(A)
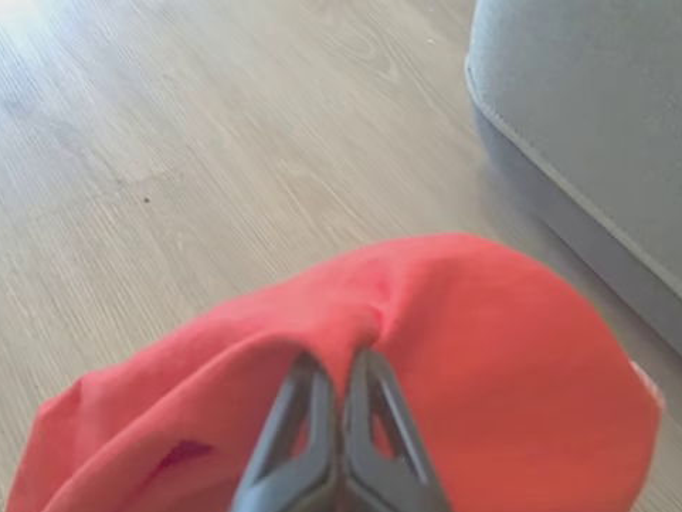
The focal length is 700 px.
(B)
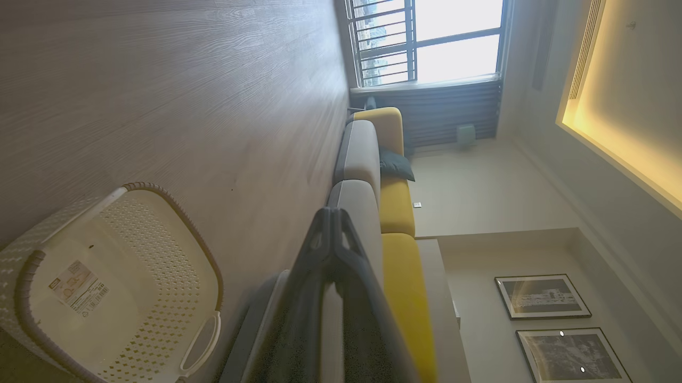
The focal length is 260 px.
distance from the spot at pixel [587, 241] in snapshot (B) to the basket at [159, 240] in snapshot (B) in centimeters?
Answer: around 335.4 centimetres
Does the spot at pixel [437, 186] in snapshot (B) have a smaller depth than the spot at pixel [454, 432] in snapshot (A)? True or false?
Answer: false
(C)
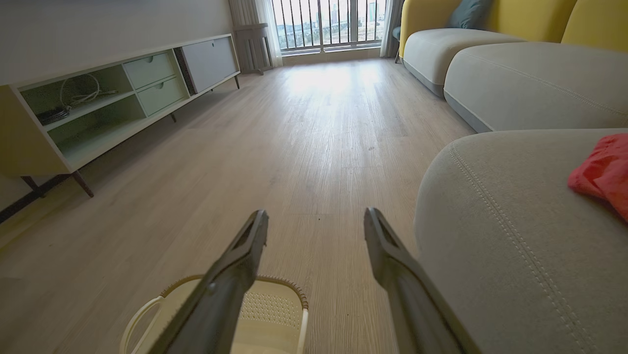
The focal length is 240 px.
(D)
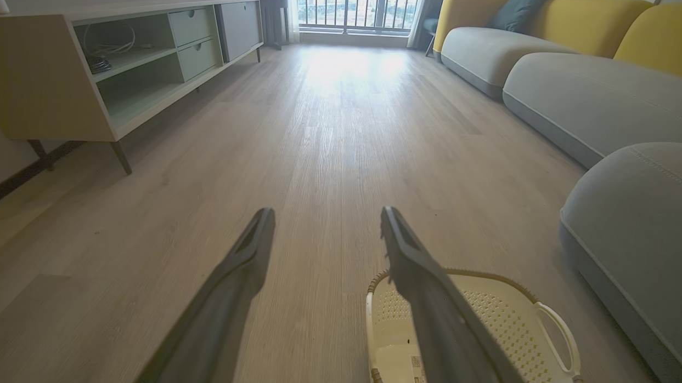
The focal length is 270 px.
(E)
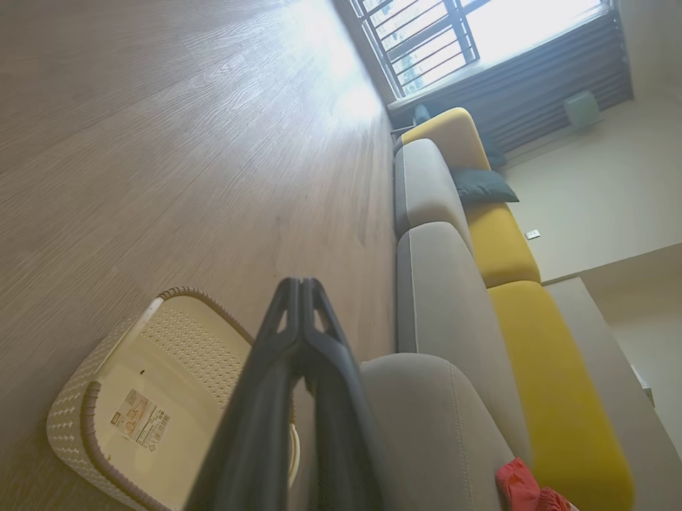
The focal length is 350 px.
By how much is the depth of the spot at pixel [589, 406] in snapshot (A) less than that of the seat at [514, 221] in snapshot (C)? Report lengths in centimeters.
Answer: 14.9 centimetres
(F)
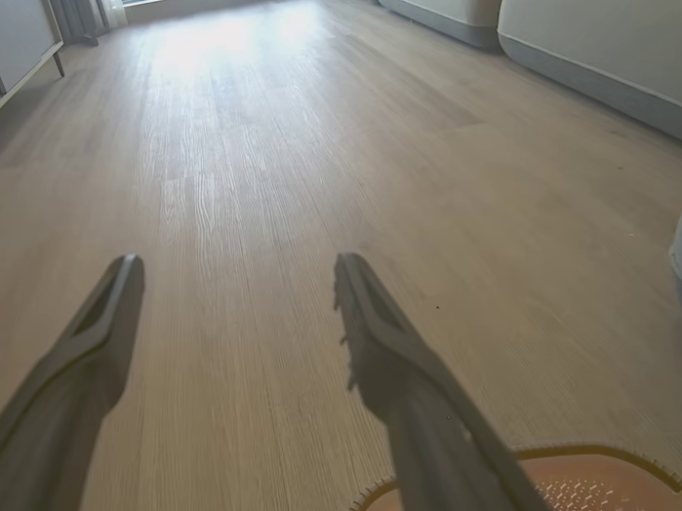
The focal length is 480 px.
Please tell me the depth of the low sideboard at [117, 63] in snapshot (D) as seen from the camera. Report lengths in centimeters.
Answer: around 89.7 centimetres
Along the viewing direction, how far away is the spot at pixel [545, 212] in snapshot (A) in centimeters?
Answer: around 61.0 centimetres
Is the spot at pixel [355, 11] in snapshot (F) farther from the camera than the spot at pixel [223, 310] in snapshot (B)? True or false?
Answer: true
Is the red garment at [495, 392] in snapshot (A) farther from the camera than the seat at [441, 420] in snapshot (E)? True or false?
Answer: false
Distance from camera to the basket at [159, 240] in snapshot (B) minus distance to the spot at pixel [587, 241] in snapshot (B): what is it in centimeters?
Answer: around -193.5 centimetres
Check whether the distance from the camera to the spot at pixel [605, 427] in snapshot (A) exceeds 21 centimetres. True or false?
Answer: false
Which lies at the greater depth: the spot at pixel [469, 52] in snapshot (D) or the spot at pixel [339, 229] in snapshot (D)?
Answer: the spot at pixel [469, 52] in snapshot (D)
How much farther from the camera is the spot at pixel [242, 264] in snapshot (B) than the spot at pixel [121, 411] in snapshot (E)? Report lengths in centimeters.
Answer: 40.1 centimetres
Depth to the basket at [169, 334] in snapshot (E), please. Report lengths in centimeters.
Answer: around 51.2 centimetres
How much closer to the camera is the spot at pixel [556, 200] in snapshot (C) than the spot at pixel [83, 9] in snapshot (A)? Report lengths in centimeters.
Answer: 58.3 centimetres
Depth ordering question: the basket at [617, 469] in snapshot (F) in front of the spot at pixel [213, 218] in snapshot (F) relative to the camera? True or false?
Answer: true
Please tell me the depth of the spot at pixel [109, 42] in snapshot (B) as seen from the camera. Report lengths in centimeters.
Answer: around 48.5 centimetres
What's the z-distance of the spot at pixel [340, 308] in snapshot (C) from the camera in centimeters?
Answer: around 56.3 centimetres
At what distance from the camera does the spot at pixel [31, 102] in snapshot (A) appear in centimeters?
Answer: around 74.4 centimetres
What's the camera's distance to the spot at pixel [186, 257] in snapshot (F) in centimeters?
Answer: around 97.3 centimetres
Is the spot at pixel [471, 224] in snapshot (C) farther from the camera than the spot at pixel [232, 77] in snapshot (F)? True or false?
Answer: false
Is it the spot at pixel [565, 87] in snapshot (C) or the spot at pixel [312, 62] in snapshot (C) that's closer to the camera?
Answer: the spot at pixel [565, 87] in snapshot (C)
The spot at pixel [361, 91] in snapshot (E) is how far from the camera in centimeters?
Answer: around 276.1 centimetres
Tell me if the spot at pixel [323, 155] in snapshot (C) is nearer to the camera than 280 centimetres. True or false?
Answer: true
